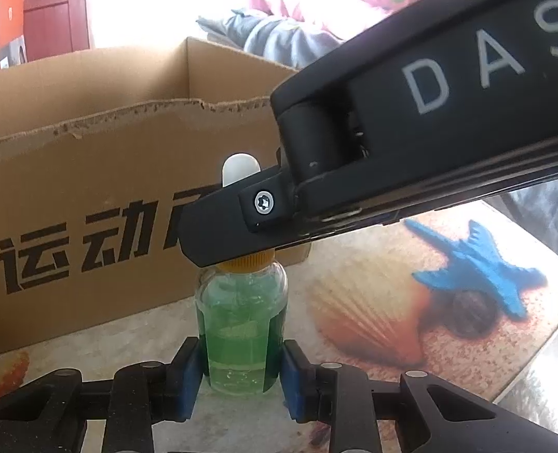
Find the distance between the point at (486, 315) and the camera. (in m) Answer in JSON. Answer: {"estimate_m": 0.211}
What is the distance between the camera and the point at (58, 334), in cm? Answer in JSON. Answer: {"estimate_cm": 16.8}
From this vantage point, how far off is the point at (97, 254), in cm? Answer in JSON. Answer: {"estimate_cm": 15.7}
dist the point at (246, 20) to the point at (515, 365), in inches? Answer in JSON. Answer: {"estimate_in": 37.2}
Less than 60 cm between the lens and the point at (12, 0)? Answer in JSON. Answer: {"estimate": false}
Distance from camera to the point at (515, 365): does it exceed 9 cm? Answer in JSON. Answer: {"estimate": true}
